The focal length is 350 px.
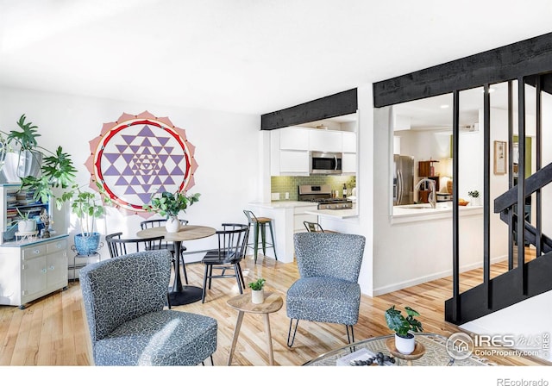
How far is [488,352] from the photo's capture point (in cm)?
263

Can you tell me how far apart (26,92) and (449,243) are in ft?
18.5

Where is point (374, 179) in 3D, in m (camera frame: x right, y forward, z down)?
(1.09, 3.85, -0.15)

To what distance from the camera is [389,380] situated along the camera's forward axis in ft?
5.04

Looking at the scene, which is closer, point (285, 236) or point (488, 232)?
point (488, 232)

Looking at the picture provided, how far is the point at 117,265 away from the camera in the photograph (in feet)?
7.38

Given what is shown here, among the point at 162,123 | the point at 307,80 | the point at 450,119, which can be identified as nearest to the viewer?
the point at 307,80

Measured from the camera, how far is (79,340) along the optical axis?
9.49 ft

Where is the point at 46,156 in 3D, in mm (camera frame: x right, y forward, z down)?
(-2851, 4336, -455)

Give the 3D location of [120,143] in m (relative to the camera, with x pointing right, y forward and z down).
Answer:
(-2.16, 4.84, -0.69)

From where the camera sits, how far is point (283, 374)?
1.64 m

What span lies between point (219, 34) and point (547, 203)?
4.99 m

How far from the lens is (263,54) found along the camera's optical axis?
3.02m

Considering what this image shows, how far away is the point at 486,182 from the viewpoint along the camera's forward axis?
2.87 m

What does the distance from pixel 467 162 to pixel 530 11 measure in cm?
395

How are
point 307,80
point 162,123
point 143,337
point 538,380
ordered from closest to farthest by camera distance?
point 538,380 < point 143,337 < point 307,80 < point 162,123

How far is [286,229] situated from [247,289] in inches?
59.8

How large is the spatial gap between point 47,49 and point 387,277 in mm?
3986

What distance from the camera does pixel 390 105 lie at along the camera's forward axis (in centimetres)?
375

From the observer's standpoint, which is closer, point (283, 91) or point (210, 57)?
point (210, 57)

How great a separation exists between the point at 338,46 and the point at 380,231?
6.76 feet

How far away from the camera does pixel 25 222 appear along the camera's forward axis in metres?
3.75

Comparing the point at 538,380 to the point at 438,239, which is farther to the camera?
the point at 438,239
